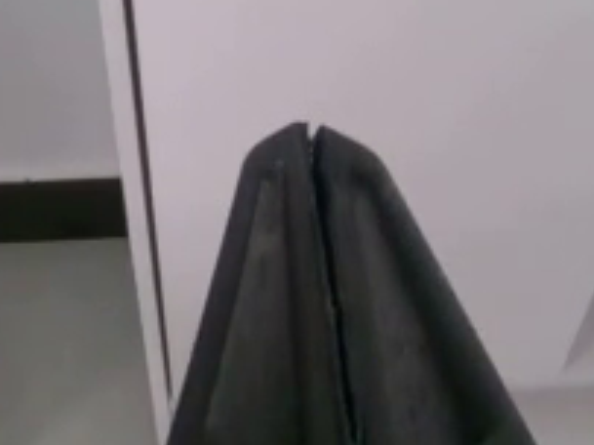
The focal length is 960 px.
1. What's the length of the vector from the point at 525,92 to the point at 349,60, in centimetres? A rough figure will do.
About 8 centimetres.
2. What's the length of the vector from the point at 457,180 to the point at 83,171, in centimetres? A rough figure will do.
About 41 centimetres.
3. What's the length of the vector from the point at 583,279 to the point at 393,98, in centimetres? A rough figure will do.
About 18 centimetres.
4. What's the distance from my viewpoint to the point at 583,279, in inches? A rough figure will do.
20 inches from the camera.
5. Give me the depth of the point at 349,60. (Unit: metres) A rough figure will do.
0.39 metres.
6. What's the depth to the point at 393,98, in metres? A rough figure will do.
About 0.41 metres from the camera.
